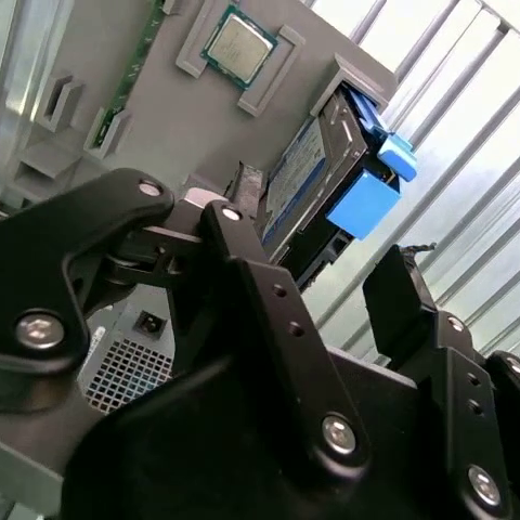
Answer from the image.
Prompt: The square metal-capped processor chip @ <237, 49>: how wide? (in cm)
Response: ~3.6 centimetres

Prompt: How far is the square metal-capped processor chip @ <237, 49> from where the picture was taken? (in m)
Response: ~0.275 metres

